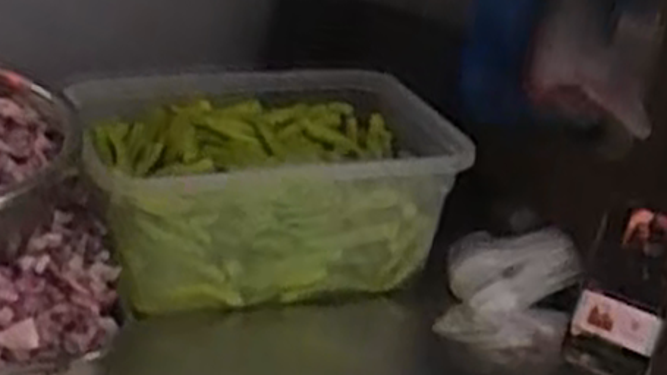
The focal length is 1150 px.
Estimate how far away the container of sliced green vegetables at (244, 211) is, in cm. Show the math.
Edge pixels: (87, 174), (475, 150)
Actual span ~ 39.2 cm
Span in the image = sqrt((475 - 87)**2 + (174 - 150)**2) = 389 px
Distance = focal length * actual span / span in the image = 1150 * 39.2 / 389 = 115.9 cm
